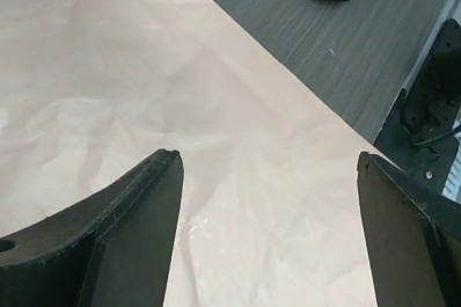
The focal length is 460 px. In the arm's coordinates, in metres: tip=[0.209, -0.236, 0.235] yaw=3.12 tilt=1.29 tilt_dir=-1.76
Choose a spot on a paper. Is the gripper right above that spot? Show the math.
Paper: pixel (67, 55)
Going straight down, the gripper lands at: (118, 223)
Error right in the picture ≈ -0.053 m
Error up in the picture ≈ 0.120 m
Picture right, in the arm's axes = (cos(yaw), sin(yaw)) = (cos(3.12), sin(3.12)) = (-1.000, 0.022)
Picture up, in the arm's axes = (-sin(yaw), cos(yaw)) = (-0.022, -1.000)
Move = error right × picture right + error up × picture up = -0.053 × (-1.000, 0.022) + 0.120 × (-0.022, -1.000) = (0.050, -0.121) m
New position = tip + move = (0.209, -0.236) + (0.050, -0.121) = (0.259, -0.357) m
Length of the move = √(0.050² + (-0.121)²) = 0.131 m
Lined up (within 0.02 m)? 0.131 ≥ 0.02, so no
